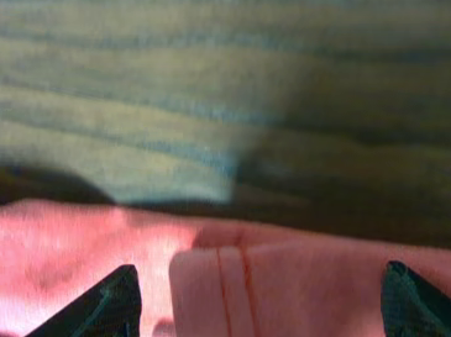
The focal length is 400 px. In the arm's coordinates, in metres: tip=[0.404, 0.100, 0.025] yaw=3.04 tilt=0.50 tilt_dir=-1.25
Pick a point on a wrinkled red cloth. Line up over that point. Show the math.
Wrinkled red cloth: pixel (260, 293)
Spot straight below the gripper: (276, 269)
Gap right in the picture ≈ -0.005 m
Gap up in the picture ≈ -0.008 m
Picture right, in the arm's axes = (cos(yaw), sin(yaw)) = (cos(3.04), sin(3.04)) = (-0.995, 0.101)
Picture up, in the arm's axes = (-sin(yaw), cos(yaw)) = (-0.101, -0.995)
Move = gap right · picture right + gap up · picture up = -0.005 · (-0.995, 0.101) + (-0.008) · (-0.101, -0.995) = (0.006, 0.007) m
Target = tip + move = (0.404, 0.100) + (0.006, 0.007) = (0.410, 0.107) m
Distance to move = √(0.006² + 0.007²) = 0.009 m
Lined up already (within 0.02 m)? 0.009 < 0.02, so yes
